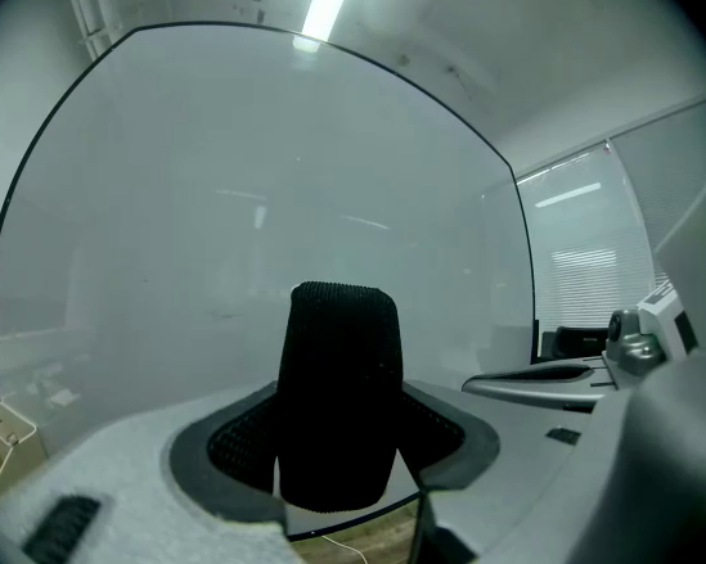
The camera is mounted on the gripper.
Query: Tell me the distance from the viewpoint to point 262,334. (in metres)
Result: Approx. 0.161 m.
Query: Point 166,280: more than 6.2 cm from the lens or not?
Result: Yes.
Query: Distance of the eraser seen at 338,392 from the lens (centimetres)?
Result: Approx. 8.8 cm.
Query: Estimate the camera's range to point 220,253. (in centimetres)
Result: Approx. 15.0 cm.
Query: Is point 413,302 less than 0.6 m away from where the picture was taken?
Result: Yes.
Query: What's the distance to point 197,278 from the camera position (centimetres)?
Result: Approx. 14.2 cm.
